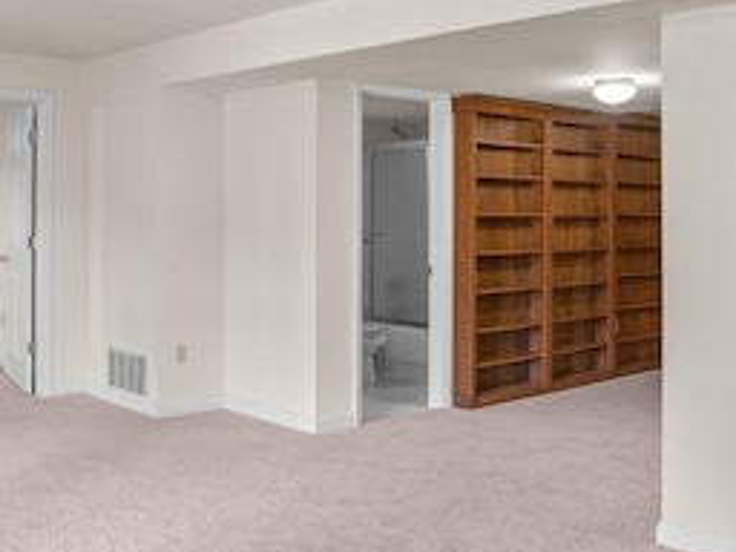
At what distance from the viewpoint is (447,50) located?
454 cm

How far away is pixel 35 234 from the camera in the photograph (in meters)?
6.35

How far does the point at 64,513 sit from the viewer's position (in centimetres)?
402

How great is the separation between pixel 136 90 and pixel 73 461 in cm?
235

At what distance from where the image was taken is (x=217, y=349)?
615 cm

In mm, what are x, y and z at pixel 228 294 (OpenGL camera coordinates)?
(-881, -110, -6134)

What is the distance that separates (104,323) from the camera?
634 centimetres

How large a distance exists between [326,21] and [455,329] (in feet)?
7.93

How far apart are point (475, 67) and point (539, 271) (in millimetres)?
1997

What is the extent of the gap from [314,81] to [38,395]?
2.75 m

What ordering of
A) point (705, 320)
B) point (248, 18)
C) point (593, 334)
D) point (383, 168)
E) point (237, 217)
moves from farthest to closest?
point (383, 168)
point (593, 334)
point (237, 217)
point (248, 18)
point (705, 320)

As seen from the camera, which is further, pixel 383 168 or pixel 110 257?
pixel 383 168

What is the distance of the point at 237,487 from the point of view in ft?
14.6

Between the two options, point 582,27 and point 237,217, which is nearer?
point 582,27

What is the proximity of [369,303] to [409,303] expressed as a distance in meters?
0.53

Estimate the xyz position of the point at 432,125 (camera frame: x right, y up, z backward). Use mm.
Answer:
(398, 952, -6130)

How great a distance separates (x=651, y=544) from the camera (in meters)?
3.79

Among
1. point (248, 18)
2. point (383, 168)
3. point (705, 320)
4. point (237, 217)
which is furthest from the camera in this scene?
point (383, 168)

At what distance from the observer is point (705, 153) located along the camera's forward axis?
3.62 m

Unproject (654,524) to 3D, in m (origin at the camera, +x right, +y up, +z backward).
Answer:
(1.12, -0.97, -4.00)

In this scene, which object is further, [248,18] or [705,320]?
[248,18]

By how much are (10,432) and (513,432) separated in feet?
9.18

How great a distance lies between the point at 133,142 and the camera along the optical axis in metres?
6.00
